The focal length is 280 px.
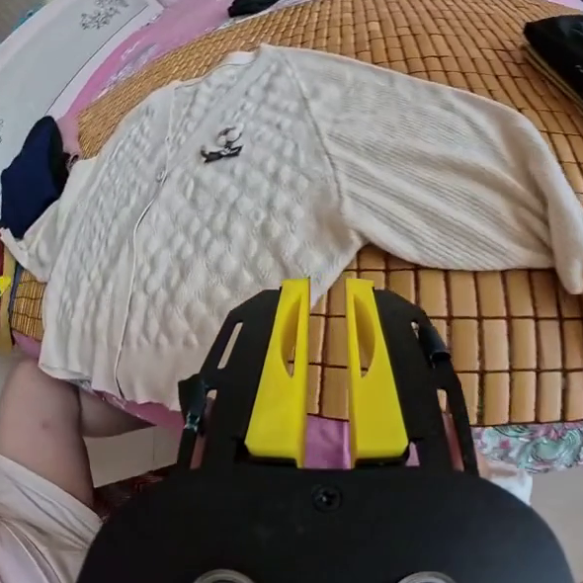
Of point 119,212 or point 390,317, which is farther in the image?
point 119,212

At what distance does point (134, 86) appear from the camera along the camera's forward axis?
0.585 m

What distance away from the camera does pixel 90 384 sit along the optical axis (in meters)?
0.307

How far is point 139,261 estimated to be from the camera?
0.990 feet

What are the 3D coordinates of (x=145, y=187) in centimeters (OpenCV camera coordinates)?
(-20.6, -14.0, 34.7)

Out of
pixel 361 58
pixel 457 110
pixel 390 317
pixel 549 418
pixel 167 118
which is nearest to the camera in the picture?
pixel 390 317

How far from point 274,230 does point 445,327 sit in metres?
0.163

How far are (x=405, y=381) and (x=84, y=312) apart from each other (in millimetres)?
403

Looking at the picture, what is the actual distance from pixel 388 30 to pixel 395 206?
0.359 metres

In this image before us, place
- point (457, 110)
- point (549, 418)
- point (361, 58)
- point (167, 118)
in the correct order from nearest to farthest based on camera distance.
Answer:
point (549, 418)
point (457, 110)
point (361, 58)
point (167, 118)

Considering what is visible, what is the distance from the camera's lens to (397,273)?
0.207 meters

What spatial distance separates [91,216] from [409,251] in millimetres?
468

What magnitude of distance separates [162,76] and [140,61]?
1.300 ft

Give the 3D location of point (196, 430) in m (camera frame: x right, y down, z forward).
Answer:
(-0.026, 0.036, 0.067)

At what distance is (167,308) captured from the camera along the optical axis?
26.5 cm

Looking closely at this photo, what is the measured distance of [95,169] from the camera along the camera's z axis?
1.464 ft

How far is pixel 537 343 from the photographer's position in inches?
6.00

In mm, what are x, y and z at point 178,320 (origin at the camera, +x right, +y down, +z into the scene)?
(-108, 28, 255)

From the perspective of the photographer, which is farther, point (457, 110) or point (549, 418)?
point (457, 110)

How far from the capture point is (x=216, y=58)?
1.468ft

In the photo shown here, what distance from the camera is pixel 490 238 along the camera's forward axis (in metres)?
0.179

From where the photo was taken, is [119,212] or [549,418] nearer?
[549,418]

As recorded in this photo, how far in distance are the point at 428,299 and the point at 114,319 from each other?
327 mm
